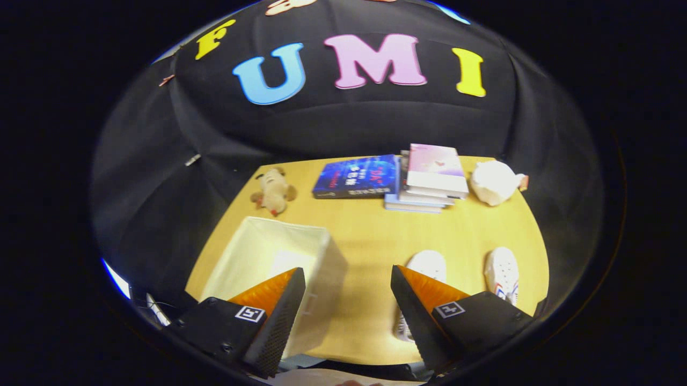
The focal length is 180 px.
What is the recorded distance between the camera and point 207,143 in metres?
0.770

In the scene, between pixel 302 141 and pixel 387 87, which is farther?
pixel 302 141

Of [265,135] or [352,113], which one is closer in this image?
[352,113]

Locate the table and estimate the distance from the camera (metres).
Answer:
(370, 236), 0.442 metres

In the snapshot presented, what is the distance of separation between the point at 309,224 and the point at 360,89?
0.597 m

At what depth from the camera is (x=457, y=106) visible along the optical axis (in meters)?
0.538

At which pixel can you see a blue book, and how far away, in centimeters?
(355, 177), 54.5 centimeters

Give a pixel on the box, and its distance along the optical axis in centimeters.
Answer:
(271, 257), 39.8 centimeters

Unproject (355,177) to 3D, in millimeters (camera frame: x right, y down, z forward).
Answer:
(22, -79, 545)

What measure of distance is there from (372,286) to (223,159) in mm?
1113

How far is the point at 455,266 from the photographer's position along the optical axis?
0.323 m

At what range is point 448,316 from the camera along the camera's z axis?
56 mm

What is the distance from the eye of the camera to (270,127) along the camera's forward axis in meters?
0.719

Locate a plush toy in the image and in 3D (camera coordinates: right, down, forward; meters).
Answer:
(273,192), at (-0.258, -0.028, 0.577)

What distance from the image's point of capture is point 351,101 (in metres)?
0.597

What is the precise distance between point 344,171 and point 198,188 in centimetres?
94.0

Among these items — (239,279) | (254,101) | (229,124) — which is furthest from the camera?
(229,124)

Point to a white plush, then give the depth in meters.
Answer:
(494, 182), 0.368 meters

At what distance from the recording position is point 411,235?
42.0 centimetres

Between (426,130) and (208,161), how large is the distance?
1.244 meters

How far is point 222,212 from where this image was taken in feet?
3.111

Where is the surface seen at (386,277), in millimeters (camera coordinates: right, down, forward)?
(85, 197, 348)
